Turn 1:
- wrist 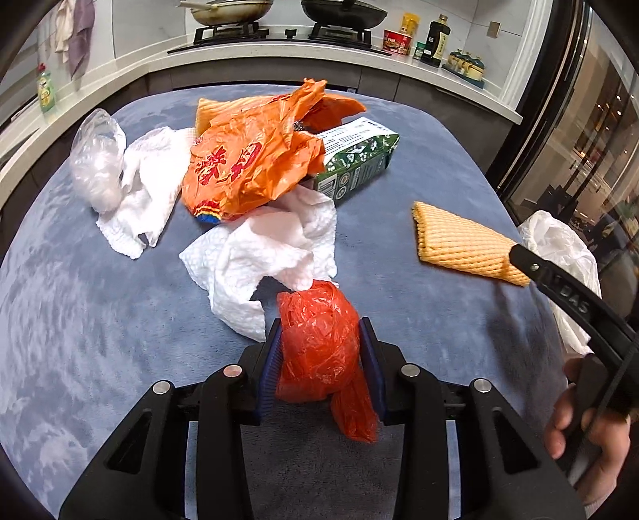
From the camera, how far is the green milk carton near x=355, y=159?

About 6.9 inches.

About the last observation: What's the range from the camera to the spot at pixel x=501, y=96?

About 24.6 inches.

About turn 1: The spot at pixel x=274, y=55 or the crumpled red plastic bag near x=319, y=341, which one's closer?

The crumpled red plastic bag near x=319, y=341.

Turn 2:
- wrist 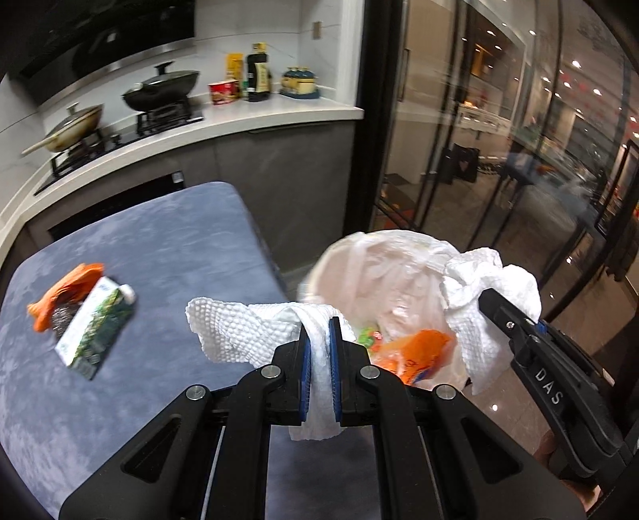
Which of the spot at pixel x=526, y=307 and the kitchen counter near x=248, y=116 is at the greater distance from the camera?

The kitchen counter near x=248, y=116.

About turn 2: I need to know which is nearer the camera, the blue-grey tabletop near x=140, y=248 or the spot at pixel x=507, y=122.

The blue-grey tabletop near x=140, y=248.

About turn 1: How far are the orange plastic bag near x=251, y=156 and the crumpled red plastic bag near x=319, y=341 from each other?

About 3.2 inches.

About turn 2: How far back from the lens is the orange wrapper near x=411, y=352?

About 13.8 inches.

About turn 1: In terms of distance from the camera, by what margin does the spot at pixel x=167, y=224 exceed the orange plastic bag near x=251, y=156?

About 2.8 inches.

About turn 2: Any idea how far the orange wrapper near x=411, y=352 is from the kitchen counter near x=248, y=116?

About 29.7 inches.

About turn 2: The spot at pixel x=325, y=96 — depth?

About 35.1 inches.

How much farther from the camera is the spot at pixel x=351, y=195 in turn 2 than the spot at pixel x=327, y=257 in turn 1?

34.5 inches.

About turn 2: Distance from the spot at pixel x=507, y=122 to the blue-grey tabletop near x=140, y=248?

About 31.4 inches.

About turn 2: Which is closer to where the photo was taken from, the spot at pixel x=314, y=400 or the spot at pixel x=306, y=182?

The spot at pixel x=314, y=400.

